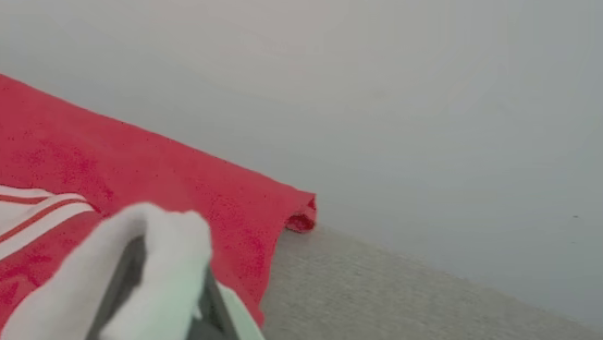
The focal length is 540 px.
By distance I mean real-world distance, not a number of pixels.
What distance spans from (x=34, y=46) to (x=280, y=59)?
0.609 ft

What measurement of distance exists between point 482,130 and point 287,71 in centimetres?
13.1

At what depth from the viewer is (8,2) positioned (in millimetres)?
352

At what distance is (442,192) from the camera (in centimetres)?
43.5

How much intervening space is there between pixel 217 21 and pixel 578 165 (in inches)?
9.94

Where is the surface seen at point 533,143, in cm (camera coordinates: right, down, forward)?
(14.4, -1.8, 39.7)

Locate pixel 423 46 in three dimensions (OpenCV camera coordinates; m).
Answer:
(0.071, -0.075, 0.354)

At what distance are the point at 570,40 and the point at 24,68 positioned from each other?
0.362 meters

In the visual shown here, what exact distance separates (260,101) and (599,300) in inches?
12.37

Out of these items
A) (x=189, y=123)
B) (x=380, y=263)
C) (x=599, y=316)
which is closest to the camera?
(x=380, y=263)

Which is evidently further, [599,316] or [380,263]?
[599,316]

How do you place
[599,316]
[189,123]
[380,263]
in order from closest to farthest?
1. [380,263]
2. [189,123]
3. [599,316]

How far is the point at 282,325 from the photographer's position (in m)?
0.279

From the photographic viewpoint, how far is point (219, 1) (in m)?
0.339

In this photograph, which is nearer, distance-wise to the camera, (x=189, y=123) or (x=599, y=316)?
(x=189, y=123)

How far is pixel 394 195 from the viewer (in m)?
0.441

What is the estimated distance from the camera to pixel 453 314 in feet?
1.064

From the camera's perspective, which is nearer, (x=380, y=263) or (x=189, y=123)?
(x=380, y=263)

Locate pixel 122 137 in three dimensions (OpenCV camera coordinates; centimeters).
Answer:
(-10.4, -1.9, 30.8)

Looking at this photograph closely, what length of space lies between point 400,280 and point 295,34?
0.525 feet

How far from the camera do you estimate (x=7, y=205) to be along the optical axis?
26.2 cm

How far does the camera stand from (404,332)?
30.3 centimetres

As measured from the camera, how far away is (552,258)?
470 millimetres
